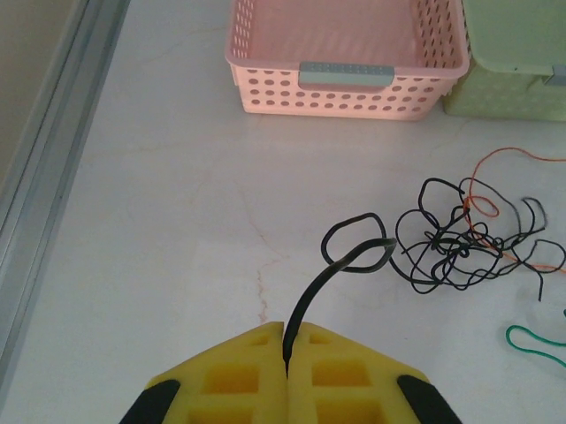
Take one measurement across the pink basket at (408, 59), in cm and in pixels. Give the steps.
Real size ≈ 20.3 cm
Opposite edges: (228, 60), (468, 60)
Size in pixels = 468 − 228 = 240 px
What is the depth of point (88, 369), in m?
0.282
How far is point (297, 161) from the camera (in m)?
0.352
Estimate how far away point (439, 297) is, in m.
0.302
